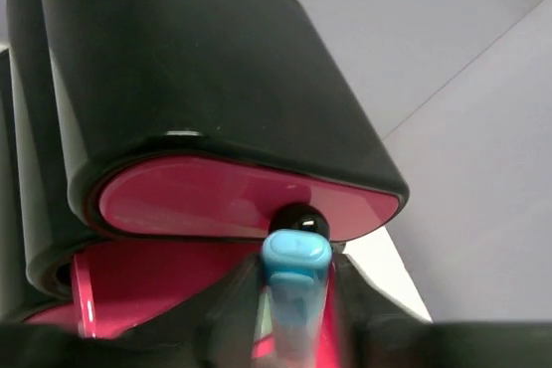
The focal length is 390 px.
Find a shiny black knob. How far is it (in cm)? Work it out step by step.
Location: (294, 216)
Opposite edges: (274, 216), (327, 223)
Size in the image = √((327 − 274)² + (223 − 216)²) = 53 px
Actual size ≈ 2.7 cm
Depth = focal length × actual size ÷ size in the image = 390 × 2.7 ÷ 53 = 19.9 cm
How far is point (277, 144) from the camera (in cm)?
16.7
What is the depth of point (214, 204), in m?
0.169
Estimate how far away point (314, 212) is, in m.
0.194
